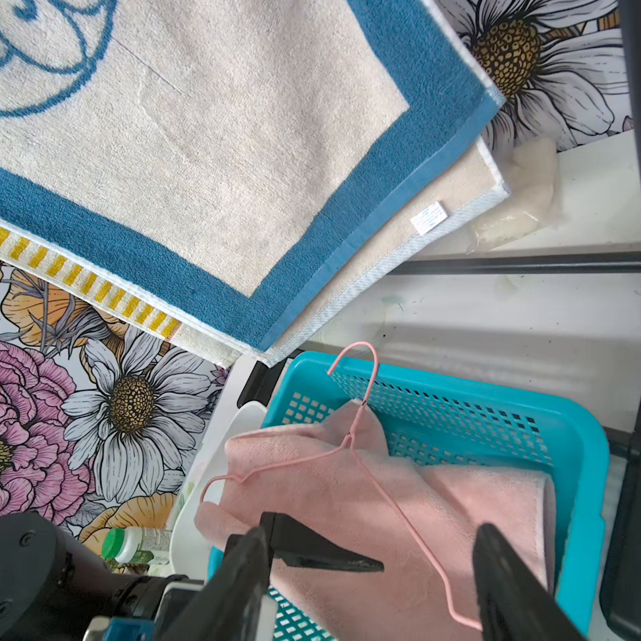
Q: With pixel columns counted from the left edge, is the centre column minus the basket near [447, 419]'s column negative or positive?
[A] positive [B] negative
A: B
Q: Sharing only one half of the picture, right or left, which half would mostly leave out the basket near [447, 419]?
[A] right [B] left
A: B
